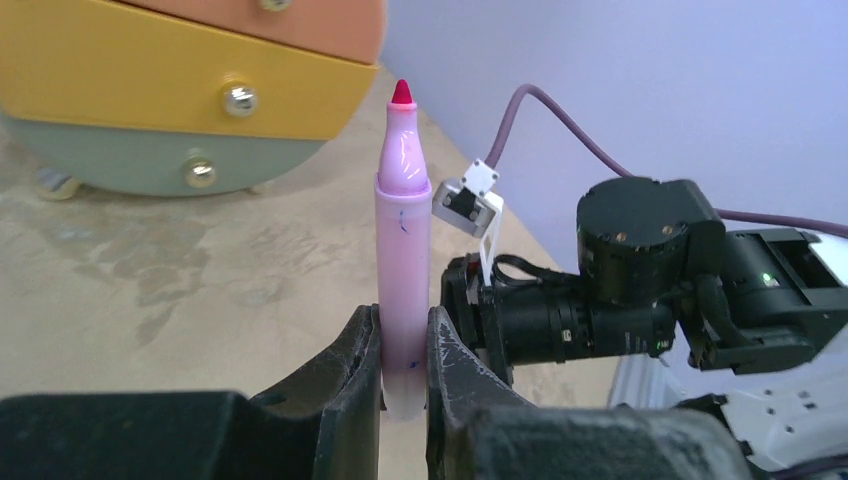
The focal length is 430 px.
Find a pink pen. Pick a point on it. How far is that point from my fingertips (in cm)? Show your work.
Where the fingertips would meet: at (408, 314), depth ≈ 14.8 cm
Pink pen: at (401, 184), depth ≈ 10.2 cm
Forward = object depth - fingertip depth = 10.2 - 14.8 = -4.6 cm
Right of the fingertips ≈ 0.1 cm
Down from the fingertips ≈ -3.8 cm
Distance = √(forward² + right² + down²) = √((-4.6)² + 0.1² + (-3.8)²) = 6.0 cm
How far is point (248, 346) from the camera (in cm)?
33.0
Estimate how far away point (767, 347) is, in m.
0.233
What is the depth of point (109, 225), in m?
0.319
